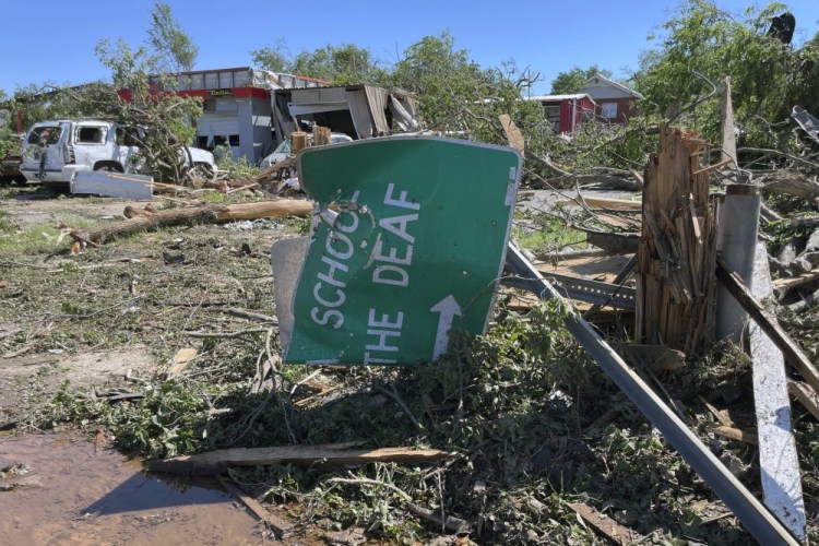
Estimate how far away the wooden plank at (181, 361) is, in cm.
504.5
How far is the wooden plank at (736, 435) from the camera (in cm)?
326.2
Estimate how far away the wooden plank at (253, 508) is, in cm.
320.2
